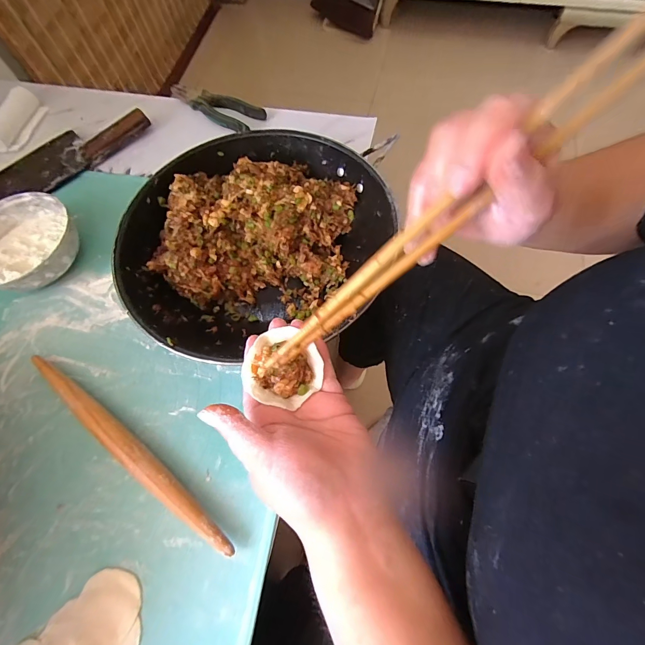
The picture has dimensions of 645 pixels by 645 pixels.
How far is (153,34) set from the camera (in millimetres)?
1465

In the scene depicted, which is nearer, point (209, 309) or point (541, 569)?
point (541, 569)

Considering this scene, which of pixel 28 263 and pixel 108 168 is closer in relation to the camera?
pixel 28 263

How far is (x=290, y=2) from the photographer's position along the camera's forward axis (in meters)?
1.931

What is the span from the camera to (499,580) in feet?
0.549

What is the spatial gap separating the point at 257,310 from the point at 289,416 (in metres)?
0.227

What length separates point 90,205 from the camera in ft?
1.709

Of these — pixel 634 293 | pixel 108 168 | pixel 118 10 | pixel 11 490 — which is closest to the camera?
pixel 634 293

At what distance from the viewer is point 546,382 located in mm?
196

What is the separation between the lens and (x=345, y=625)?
0.175 meters

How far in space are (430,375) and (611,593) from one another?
0.753 ft

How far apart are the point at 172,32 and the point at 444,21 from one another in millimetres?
1271

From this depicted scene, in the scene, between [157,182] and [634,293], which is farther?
[157,182]

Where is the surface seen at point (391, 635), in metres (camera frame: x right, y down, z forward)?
(0.035, 0.158, 0.172)

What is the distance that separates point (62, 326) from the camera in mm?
446

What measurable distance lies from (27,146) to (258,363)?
664mm

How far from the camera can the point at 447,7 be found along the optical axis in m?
1.564

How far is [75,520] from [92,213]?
0.413 meters

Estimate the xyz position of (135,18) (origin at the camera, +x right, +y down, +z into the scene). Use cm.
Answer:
(-74.2, -120.6, 135.6)

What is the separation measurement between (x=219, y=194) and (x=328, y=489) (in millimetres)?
382

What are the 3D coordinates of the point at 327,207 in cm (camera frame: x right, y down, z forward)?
(0.6, -14.5, 43.2)

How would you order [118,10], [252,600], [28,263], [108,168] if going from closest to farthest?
[252,600] < [28,263] < [108,168] < [118,10]

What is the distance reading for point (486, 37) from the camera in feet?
5.137
